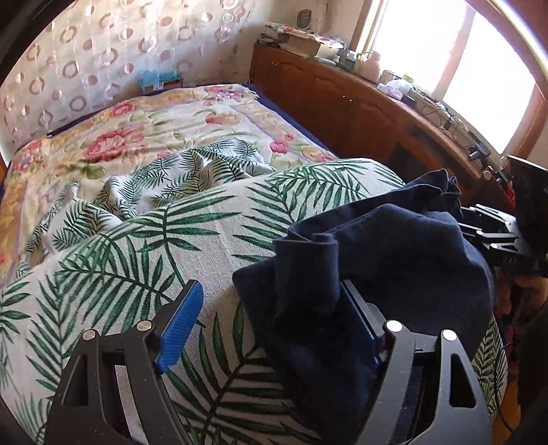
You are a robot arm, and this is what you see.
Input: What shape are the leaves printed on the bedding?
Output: They are long and narrow with pointed tips, like palm fronds.
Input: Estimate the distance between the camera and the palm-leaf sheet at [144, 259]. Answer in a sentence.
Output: The depth is 4.7in.
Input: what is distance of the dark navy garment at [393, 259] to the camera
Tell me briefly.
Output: Roughly 4.7in from the viewpoint.
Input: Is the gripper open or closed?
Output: It is open.
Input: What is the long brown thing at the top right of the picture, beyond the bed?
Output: It is a piece of wooden furniture, like a low cabinet, with things on top.
